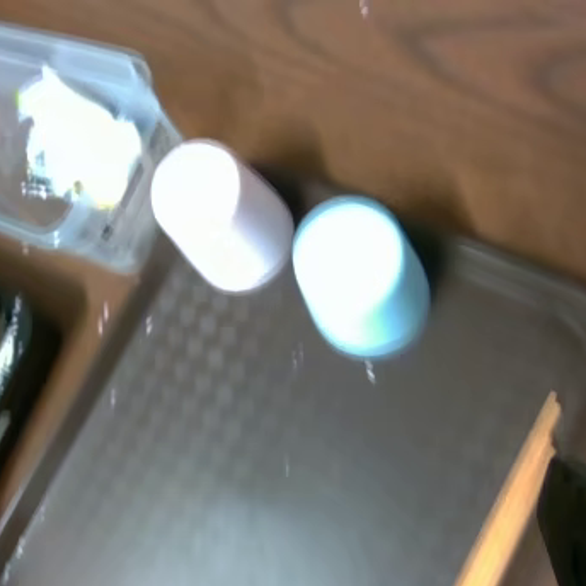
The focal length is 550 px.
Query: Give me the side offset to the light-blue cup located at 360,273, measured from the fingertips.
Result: 4.9 centimetres to the right, approximately.
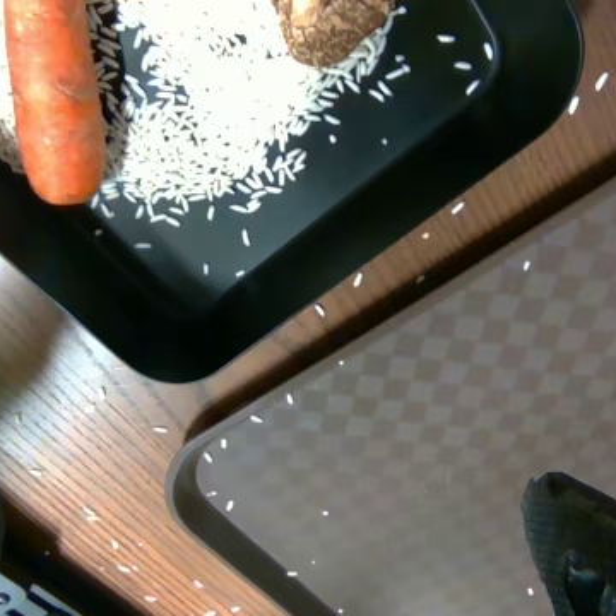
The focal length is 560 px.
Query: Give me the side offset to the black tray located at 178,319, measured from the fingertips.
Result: 3.7 centimetres to the left, approximately.
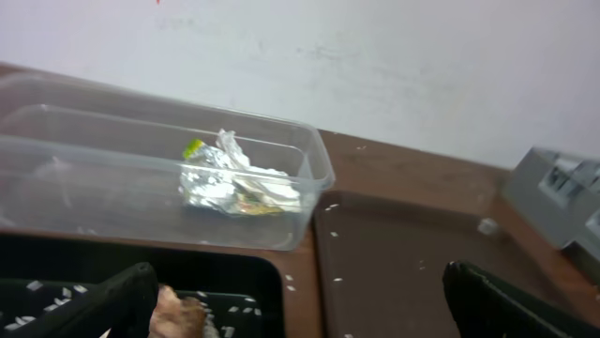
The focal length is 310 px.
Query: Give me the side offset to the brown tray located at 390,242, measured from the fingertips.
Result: 10.9 centimetres to the right, approximately.
